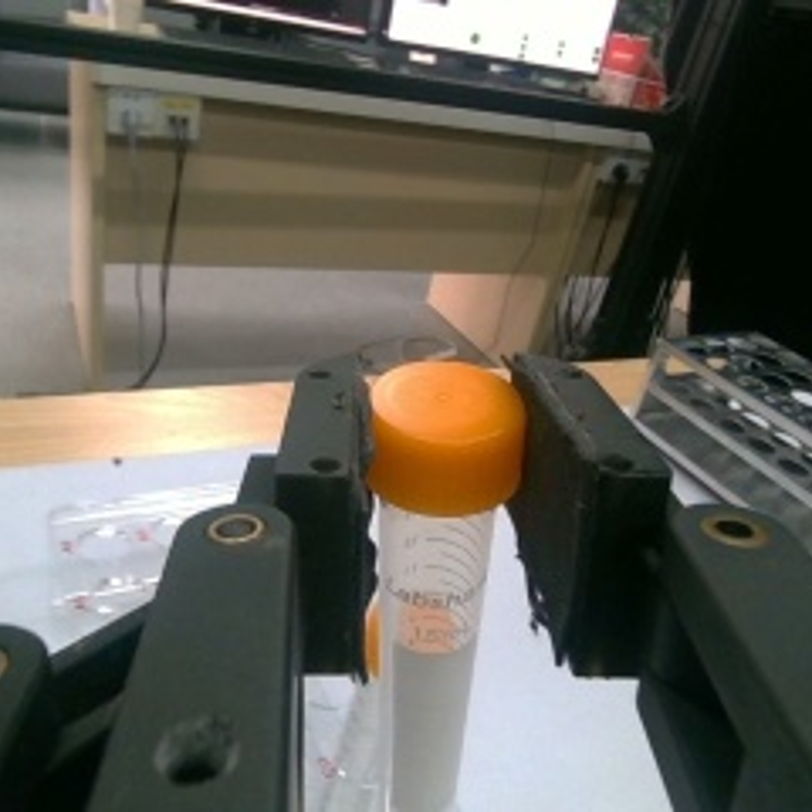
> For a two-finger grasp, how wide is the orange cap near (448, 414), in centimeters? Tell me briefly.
2.0 cm wide.
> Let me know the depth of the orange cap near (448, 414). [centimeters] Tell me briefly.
Depth: 10.1 cm.
